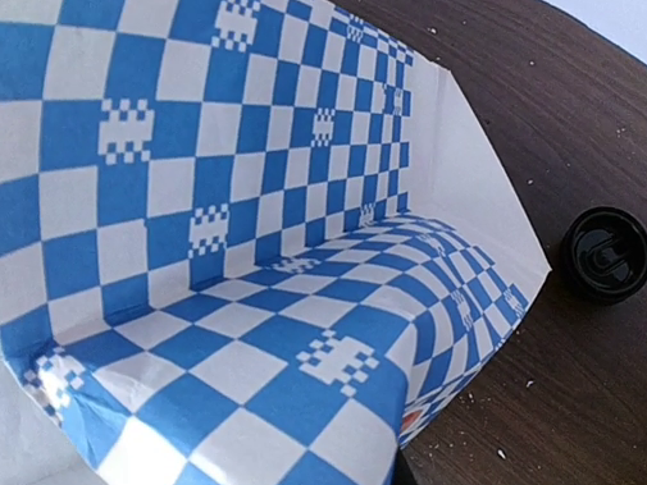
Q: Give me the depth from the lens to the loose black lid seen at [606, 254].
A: about 0.347 meters
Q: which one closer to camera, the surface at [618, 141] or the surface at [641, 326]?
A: the surface at [641, 326]
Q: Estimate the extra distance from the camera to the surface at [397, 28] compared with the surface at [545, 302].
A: about 0.158 meters
